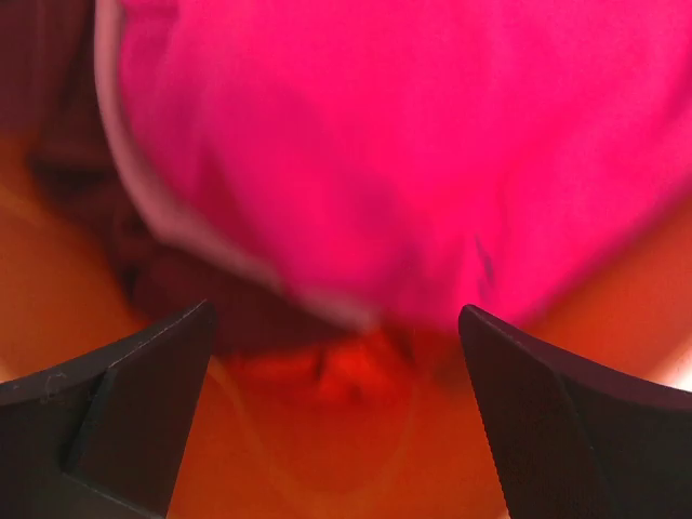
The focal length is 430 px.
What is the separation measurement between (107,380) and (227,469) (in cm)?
11.2

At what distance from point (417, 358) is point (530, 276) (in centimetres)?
6.9

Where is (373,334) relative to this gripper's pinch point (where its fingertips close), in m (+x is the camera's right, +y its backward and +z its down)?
(0.018, -0.046, 0.015)

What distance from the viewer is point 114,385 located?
85 millimetres

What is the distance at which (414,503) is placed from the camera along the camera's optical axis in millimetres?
173

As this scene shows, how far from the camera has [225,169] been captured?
0.476 feet

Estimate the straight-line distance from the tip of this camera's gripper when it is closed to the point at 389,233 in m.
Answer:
0.036

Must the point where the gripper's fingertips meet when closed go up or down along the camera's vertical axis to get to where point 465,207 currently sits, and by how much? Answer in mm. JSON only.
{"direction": "up", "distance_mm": 39}

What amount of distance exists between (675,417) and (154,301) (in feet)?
0.604

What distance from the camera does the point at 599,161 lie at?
15.9 cm

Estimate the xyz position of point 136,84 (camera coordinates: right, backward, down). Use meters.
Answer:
(-0.070, -0.146, -0.062)

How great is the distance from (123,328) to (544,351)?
0.552ft

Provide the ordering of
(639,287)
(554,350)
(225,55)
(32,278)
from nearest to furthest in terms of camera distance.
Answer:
(554,350), (225,55), (32,278), (639,287)

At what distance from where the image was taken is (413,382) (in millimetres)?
221

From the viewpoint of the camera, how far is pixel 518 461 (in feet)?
0.328

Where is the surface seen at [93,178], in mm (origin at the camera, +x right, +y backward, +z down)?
(-105, -181, -36)

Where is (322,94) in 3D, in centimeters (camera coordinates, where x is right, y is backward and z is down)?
(-0.5, -13.8, -5.5)

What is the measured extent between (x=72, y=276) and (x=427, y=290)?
0.148 metres

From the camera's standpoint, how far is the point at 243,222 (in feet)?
0.504

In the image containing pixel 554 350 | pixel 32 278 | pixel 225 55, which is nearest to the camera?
pixel 554 350

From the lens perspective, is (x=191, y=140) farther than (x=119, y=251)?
No

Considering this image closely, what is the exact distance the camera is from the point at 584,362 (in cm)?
9.1

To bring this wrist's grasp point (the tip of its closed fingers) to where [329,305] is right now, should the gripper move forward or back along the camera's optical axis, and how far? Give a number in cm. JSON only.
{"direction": "forward", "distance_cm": 3.2}

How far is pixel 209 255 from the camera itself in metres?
0.174

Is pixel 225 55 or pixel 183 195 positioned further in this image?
pixel 183 195

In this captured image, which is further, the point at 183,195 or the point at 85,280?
the point at 85,280

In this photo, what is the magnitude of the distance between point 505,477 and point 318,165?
10.7 centimetres
